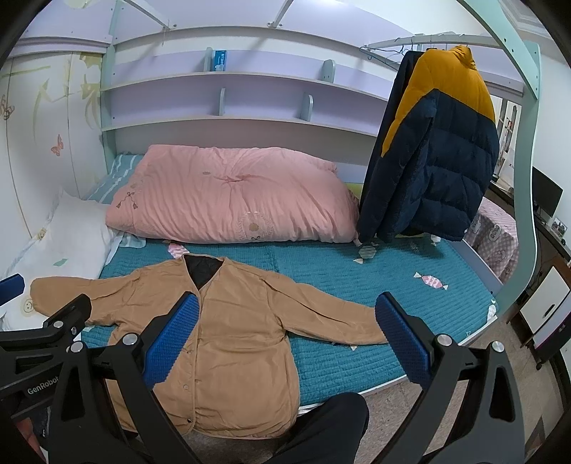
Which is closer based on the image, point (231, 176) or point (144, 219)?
point (144, 219)

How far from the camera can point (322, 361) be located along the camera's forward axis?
18.68 inches

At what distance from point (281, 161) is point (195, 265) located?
20.23 inches

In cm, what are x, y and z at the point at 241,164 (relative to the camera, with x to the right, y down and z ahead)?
(-18.1, -27.9, 86.5)

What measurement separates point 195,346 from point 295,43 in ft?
4.653

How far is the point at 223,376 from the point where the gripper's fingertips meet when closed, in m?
0.408

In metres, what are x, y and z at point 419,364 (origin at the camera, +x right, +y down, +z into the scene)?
(0.053, 0.052, 0.064)

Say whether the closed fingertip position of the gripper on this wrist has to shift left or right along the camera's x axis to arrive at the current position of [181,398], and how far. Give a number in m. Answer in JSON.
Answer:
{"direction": "left", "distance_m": 0.222}

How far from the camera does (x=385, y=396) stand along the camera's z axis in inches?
28.03

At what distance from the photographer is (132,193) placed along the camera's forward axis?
663 mm

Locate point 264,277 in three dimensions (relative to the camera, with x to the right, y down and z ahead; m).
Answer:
(-0.062, 0.138, 0.658)

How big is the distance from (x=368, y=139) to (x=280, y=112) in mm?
577

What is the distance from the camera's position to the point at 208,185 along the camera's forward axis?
0.735 meters

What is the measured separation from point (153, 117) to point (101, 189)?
492mm

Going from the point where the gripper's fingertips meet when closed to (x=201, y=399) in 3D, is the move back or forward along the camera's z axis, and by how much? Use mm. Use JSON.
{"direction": "forward", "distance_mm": 212}

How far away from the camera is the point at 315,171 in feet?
2.833

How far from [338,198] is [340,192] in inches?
1.46

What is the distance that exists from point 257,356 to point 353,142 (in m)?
1.253

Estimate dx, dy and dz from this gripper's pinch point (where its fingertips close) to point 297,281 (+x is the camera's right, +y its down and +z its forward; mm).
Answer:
(38, 122, 564)

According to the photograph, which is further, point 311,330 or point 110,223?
point 110,223

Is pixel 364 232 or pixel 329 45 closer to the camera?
pixel 364 232

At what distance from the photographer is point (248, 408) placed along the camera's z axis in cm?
35.0

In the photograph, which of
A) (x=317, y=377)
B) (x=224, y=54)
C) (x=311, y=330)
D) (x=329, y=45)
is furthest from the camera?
(x=329, y=45)

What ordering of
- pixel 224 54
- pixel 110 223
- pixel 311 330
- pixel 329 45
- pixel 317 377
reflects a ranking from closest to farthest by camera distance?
pixel 317 377
pixel 311 330
pixel 110 223
pixel 224 54
pixel 329 45

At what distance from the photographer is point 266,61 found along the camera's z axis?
91.4 centimetres

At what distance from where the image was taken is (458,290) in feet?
2.269

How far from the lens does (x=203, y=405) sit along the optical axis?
332 millimetres
